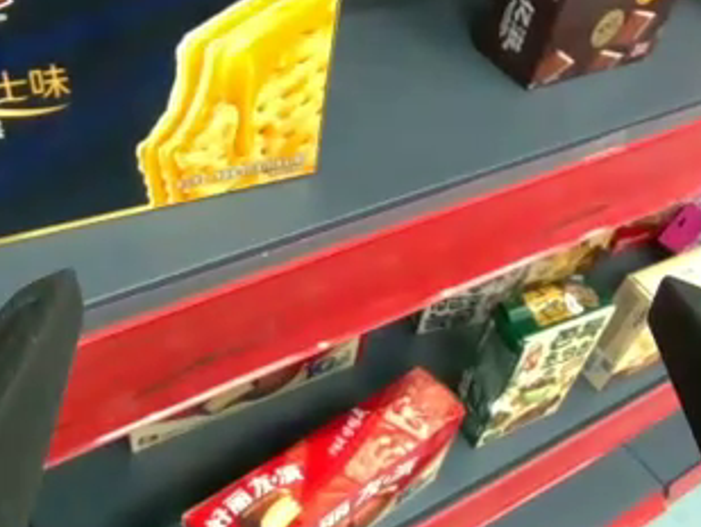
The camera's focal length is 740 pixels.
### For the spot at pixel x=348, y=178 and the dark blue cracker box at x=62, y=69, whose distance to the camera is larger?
spot at pixel x=348, y=178

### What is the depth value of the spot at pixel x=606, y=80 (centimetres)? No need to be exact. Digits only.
37

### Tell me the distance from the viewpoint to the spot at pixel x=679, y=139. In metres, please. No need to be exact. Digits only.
0.36

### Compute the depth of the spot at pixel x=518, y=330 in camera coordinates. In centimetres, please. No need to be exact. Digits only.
59

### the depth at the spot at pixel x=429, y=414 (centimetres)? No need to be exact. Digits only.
57

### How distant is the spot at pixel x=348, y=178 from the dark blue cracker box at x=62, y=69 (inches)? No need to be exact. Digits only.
5

